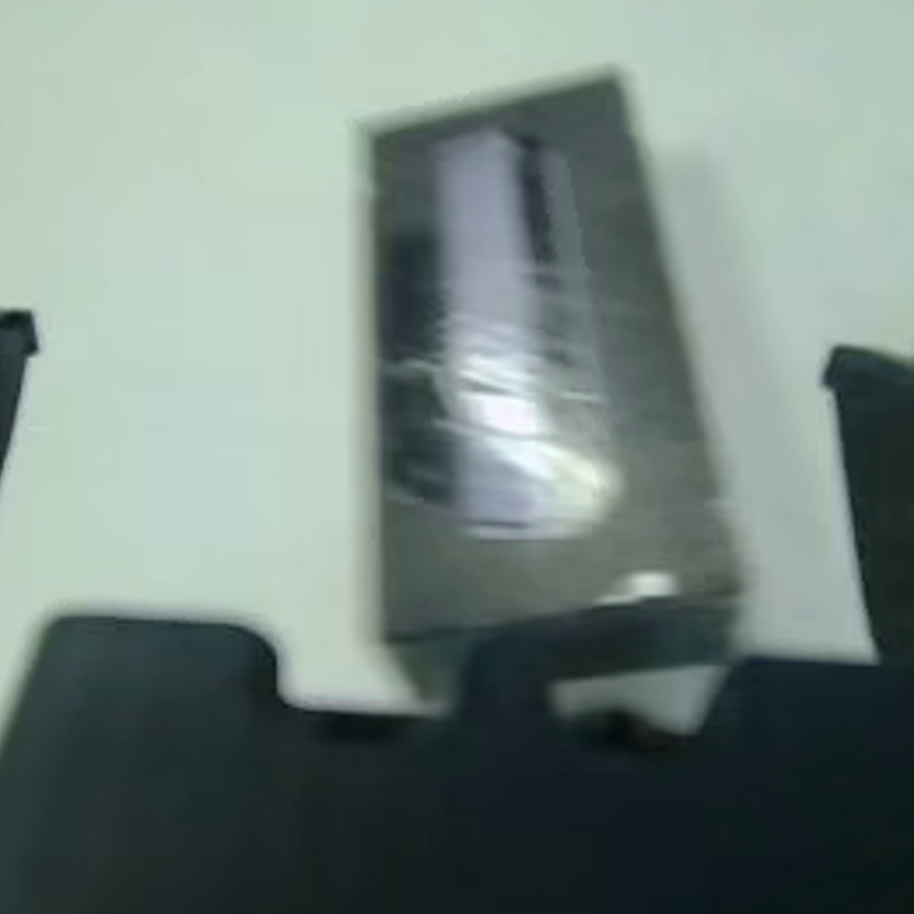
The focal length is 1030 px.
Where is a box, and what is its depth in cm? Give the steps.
Position in the image: (544, 460)
Endpoints: (377, 404), (686, 365)
Span in the image = √((686 - 377)² + (404 - 365)²) = 311 px
Real span ≈ 4.8 cm
Distance = focal length × real span / span in the image = 1030 × 4.8 / 311 = 15.9 cm
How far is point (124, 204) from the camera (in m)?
0.256
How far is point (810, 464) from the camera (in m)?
0.188
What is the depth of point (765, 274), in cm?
20.9
